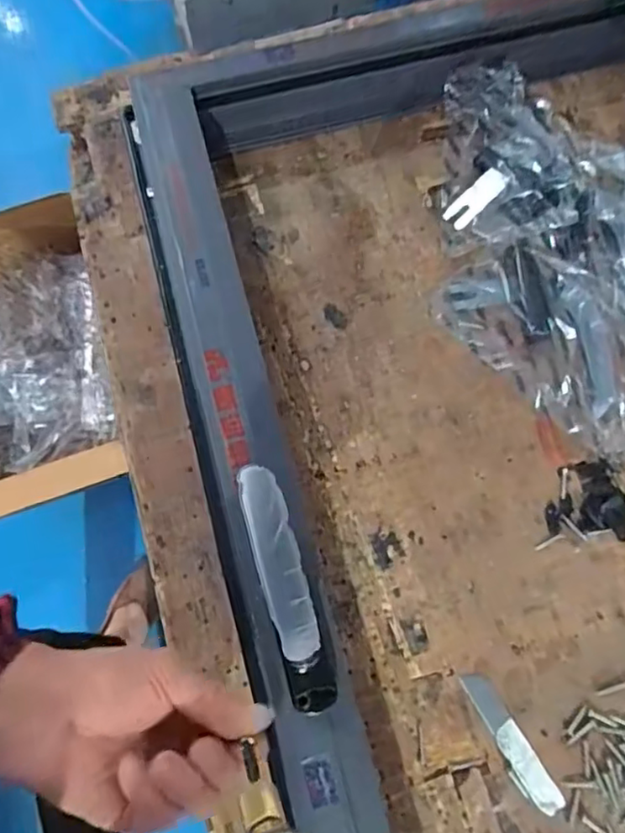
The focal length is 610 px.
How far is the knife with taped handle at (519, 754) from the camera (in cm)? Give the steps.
Edges: (465, 675), (555, 815)
Actual span: about 11.9 cm
Span in the image = sqrt((555 - 465)^2 + (815 - 675)^2) = 166 px
Distance from the camera = focal length * actual span / span in the image = 610 * 11.9 / 166 = 43.7 cm
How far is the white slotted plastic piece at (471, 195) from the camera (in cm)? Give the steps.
Edges: (451, 223), (502, 173)
Actual span: about 6.2 cm
Span in the image = sqrt((502 - 451)^2 + (223 - 173)^2) = 71 px
Distance from the camera = focal length * actual span / span in the image = 610 * 6.2 / 71 = 53.3 cm
